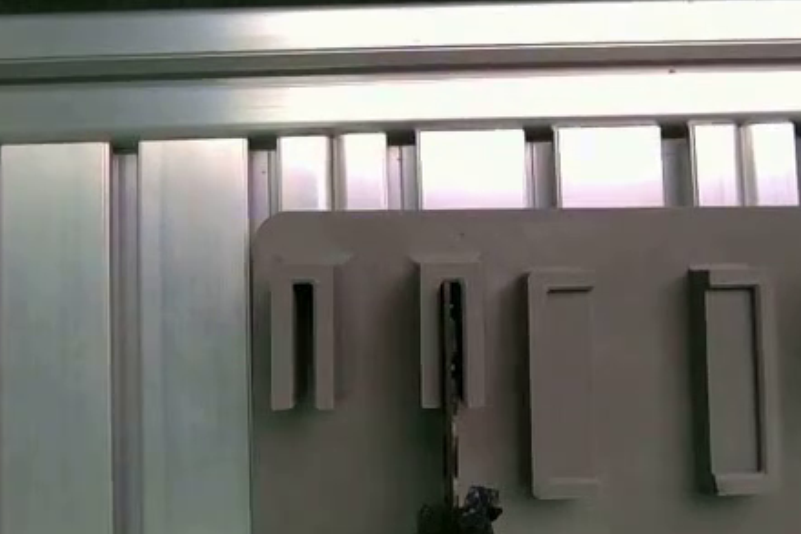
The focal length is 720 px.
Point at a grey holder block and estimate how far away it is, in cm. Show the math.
Pixel: (730, 299)
Edge pixels: (731, 267), (738, 495)
Size in the image = √((738 − 731)² + (495 − 267)²) = 228 px
Physical size ≈ 5.9 cm
Depth = focal length × physical size ÷ size in the image = 720 × 5.9 ÷ 228 = 18.6 cm
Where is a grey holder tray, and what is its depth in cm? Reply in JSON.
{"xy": [727, 410], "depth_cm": 18.8}
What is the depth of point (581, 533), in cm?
19.5
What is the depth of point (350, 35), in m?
0.207
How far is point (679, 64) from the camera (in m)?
0.210
